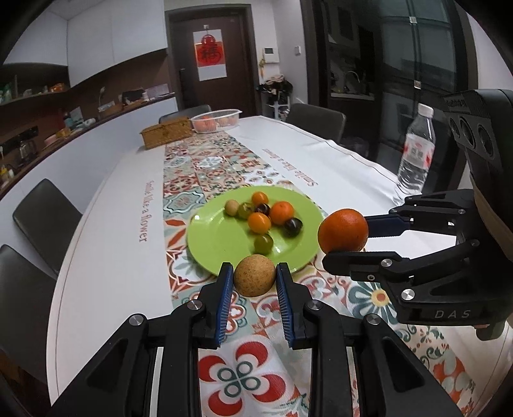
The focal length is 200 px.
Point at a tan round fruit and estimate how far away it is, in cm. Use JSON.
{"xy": [253, 277], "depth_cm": 11.1}
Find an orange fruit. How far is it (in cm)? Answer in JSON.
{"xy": [344, 230], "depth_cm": 12.2}
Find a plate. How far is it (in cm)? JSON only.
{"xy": [218, 238], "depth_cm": 31.2}
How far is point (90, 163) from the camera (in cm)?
120.4
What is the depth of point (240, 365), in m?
0.166
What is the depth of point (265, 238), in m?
0.272
